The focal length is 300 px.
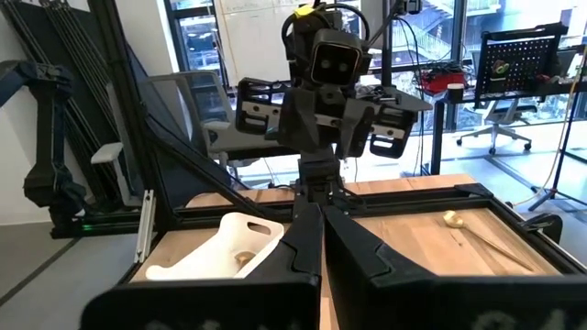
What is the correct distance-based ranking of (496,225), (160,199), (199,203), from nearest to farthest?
(496,225) → (160,199) → (199,203)

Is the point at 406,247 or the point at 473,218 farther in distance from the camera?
the point at 473,218

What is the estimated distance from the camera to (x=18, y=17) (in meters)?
2.14

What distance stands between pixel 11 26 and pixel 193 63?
4.894 feet

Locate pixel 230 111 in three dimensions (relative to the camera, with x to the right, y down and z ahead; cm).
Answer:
(-49.3, -38.4, 213.5)

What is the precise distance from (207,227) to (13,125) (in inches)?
100.02

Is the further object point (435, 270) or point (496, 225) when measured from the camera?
point (496, 225)

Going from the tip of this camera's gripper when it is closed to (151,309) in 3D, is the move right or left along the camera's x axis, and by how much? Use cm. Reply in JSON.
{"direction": "left", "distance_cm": 2.8}

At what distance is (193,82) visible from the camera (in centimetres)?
200.9

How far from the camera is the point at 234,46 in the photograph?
2.99 m

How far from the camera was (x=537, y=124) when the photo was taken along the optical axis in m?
3.24

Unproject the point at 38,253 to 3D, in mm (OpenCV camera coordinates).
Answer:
(-1859, 631, 2094)

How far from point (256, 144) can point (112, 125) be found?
2234 mm

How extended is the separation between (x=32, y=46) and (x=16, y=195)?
120.7 cm

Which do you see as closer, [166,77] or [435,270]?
[435,270]

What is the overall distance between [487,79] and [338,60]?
6.875 feet

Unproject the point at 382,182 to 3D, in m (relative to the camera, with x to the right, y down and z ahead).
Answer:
(0.221, 0.048, 0.795)

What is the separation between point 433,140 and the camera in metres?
2.52

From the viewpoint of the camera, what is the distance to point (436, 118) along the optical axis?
239.3 centimetres

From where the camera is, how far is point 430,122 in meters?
2.77

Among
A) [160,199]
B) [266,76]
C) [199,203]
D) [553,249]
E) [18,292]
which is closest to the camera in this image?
[553,249]

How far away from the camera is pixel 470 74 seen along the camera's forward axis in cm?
229.8

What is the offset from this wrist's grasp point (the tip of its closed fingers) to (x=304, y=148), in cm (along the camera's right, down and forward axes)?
(-0.6, -3.3, 15.4)

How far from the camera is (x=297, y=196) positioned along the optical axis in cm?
73.7

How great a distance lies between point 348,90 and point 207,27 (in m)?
3.36

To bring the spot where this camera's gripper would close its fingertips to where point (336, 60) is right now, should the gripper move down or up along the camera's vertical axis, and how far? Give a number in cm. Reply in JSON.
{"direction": "up", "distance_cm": 12.4}

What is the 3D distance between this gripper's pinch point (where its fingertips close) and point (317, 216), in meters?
0.02
